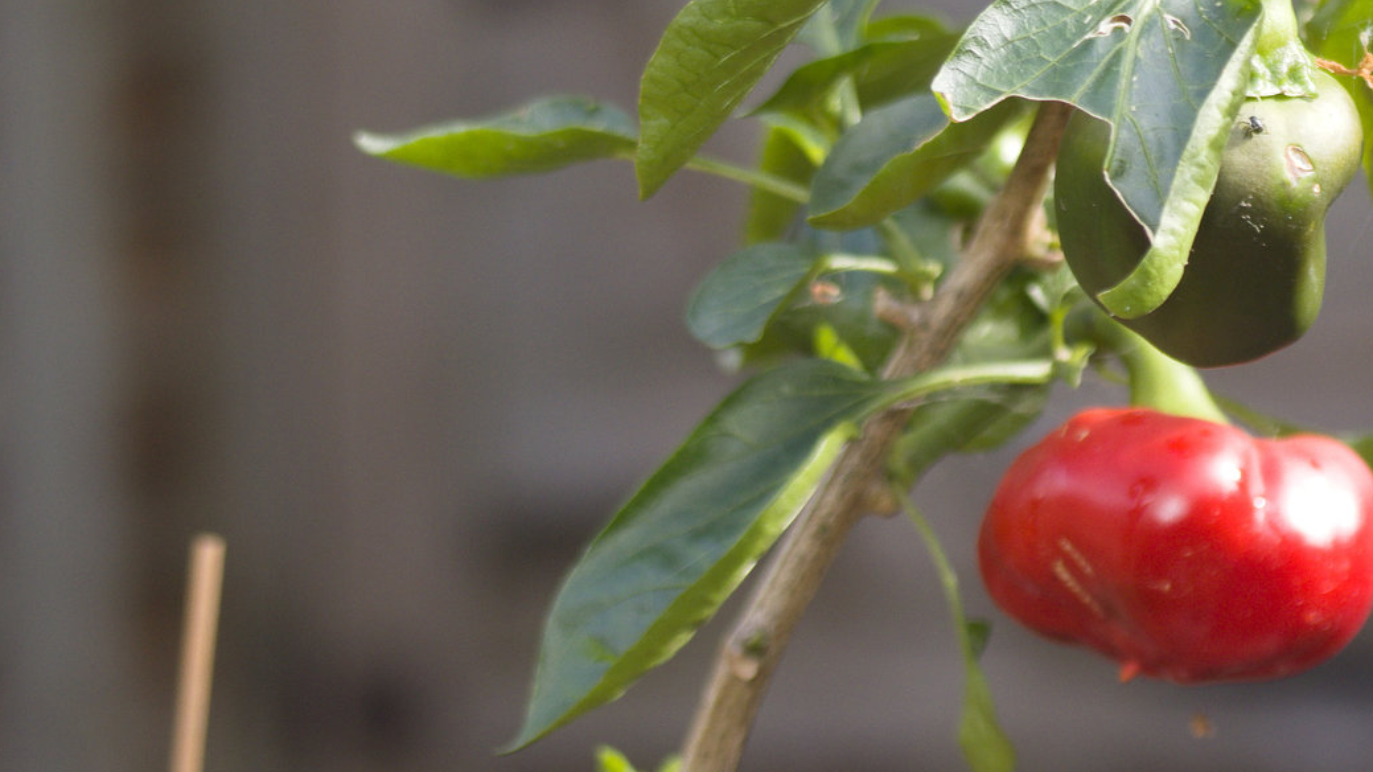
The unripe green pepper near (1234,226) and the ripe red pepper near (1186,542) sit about 0.046 metres from each other.
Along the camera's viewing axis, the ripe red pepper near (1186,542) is 0.468 metres out.
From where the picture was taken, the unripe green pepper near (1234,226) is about 0.446 metres away.
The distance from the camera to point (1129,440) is 0.478 metres.
